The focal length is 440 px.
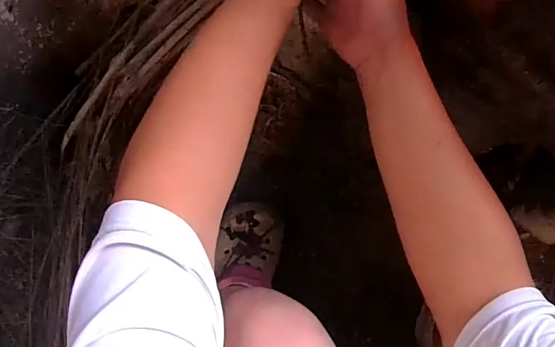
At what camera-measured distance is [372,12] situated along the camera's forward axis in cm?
31.8

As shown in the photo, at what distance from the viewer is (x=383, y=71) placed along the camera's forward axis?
0.325m

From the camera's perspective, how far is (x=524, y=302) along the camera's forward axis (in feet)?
0.893

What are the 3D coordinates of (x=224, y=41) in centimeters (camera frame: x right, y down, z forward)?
(-3.7, -8.3, 28.1)

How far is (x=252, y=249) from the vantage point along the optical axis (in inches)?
28.33

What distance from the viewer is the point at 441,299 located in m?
0.313

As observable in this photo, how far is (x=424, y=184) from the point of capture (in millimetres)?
316

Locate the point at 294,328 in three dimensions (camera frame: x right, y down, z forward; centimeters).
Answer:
(0.6, 11.5, 31.7)

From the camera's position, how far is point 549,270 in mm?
766

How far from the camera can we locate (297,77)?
784mm

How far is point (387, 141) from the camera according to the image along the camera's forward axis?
1.102 ft
